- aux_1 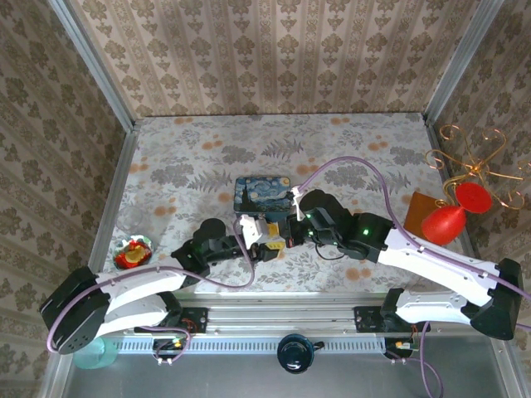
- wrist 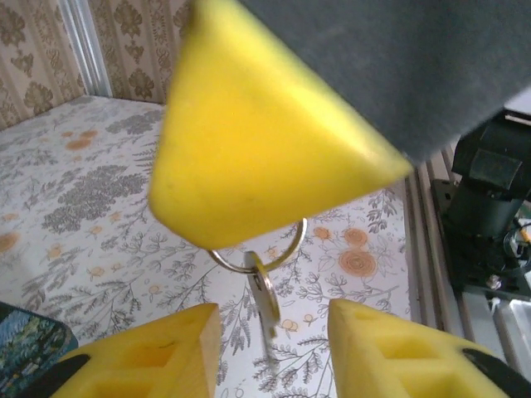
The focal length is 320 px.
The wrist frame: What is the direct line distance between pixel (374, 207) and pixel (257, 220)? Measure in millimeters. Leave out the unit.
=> 397
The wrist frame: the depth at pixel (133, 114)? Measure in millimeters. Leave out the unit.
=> 664
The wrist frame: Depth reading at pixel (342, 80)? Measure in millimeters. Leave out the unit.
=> 39
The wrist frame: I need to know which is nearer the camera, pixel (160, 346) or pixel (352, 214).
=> pixel (160, 346)
